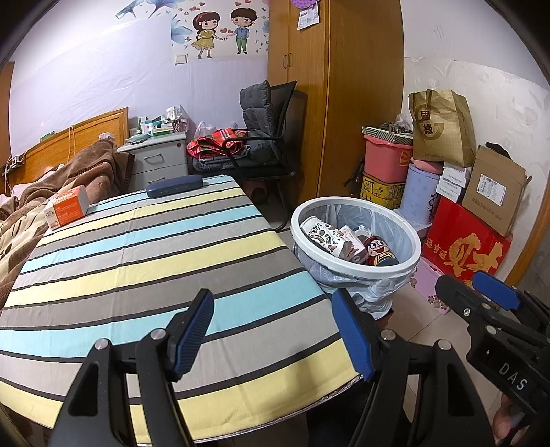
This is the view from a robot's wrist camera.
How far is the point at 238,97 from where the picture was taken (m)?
Close to 1.302m.
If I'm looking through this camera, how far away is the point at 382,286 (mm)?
Around 250mm.
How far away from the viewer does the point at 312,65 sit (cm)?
Estimated at 73.6cm.
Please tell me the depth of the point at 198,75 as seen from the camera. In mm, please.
The depth is 1109mm.
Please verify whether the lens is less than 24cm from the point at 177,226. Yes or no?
no
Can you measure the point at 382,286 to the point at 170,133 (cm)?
129.7cm or so.
